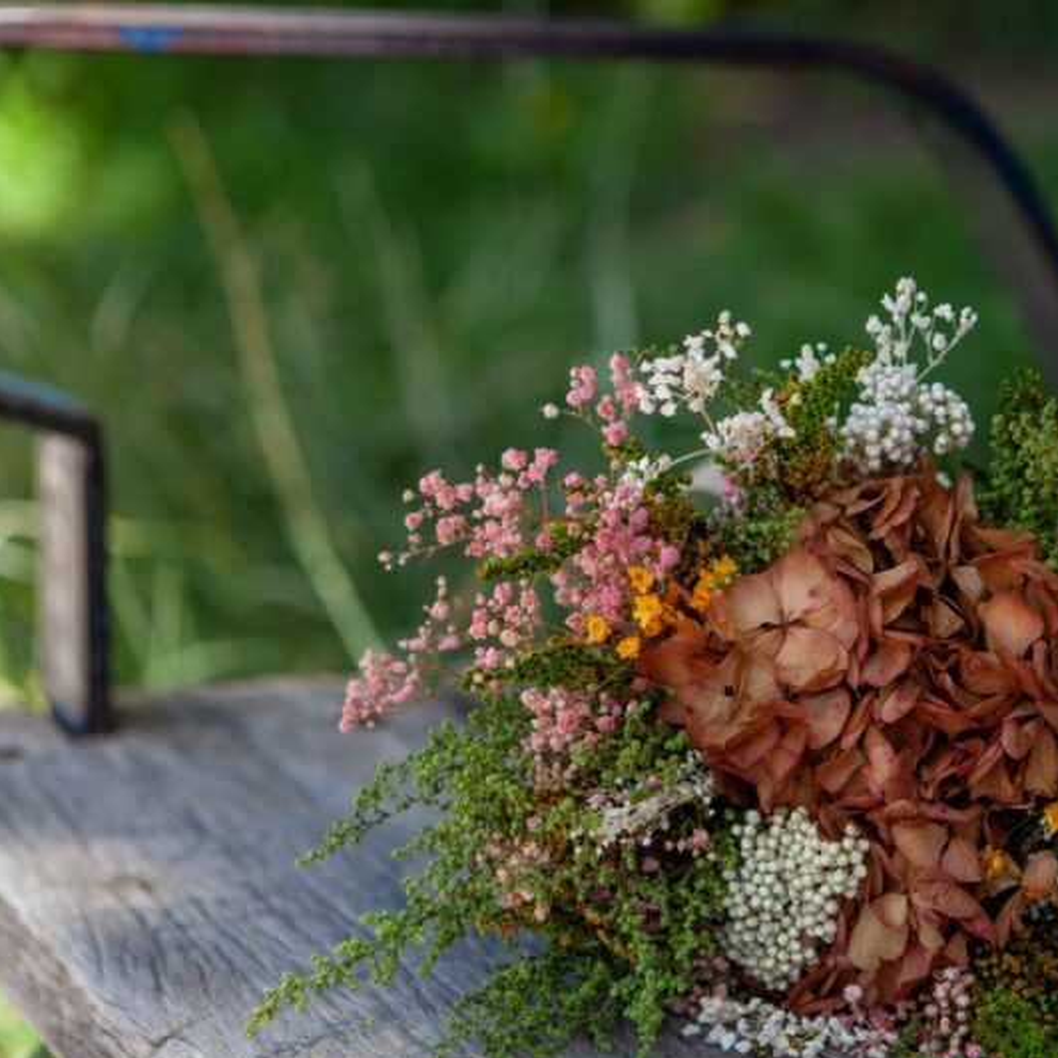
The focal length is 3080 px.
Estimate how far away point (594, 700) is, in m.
0.723
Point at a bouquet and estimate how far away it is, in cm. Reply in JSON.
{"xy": [847, 744], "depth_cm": 69.3}
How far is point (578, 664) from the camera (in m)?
0.716
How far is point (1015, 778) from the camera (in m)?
0.698
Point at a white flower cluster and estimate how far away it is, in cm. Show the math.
Pixel: (903, 387)
Edges: (889, 473), (913, 279)
Apparent size = sqrt((913 - 889)**2 + (473 - 279)**2) = 195 px
Actual size ~ 4.6 cm
Depth = focal length * actual size / apparent size = 3080 * 4.6 / 195 = 72.7 cm
